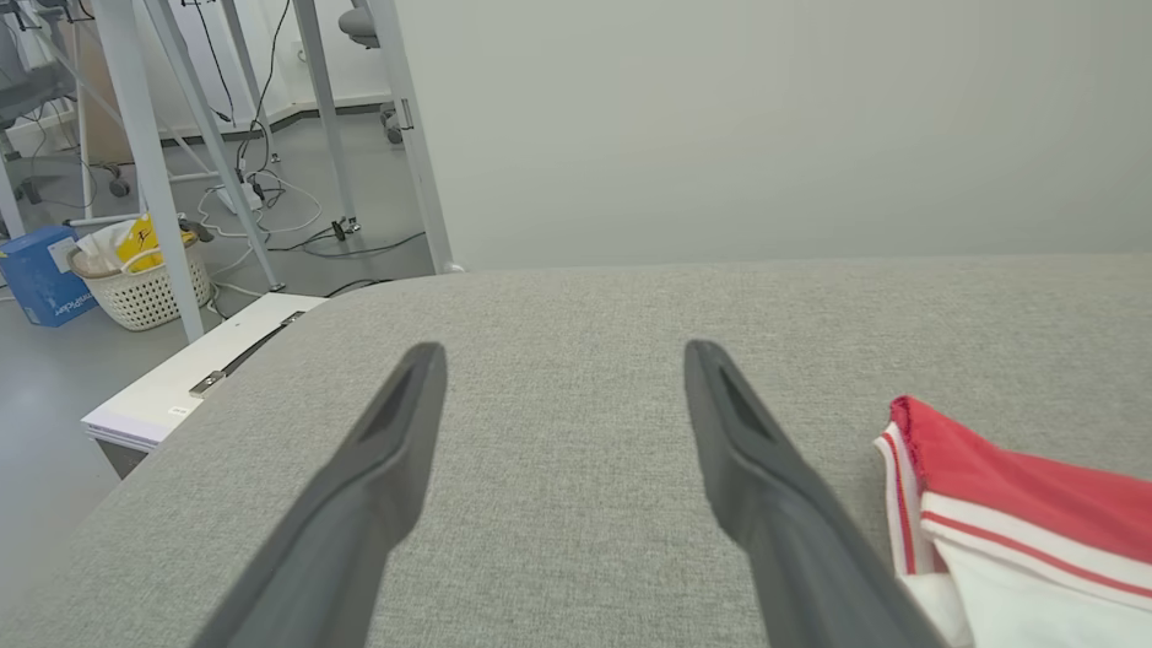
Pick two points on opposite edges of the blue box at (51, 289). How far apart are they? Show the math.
Physical span ≈ 22.6 cm
Edges: (29, 234), (65, 322)
Apparent span = √((65 - 29)² + (322 - 234)²) = 95 px
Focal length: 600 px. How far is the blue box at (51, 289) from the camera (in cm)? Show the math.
Depth = focal length × physical span / apparent span = 600 × 22.6 / 95 = 142.7 cm
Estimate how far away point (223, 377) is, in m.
0.78
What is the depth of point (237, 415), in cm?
38.1
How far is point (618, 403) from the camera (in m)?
0.32
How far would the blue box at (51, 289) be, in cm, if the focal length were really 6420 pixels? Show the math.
Depth = focal length × physical span / apparent span = 6420 × 22.6 / 95 = 1527.3 cm
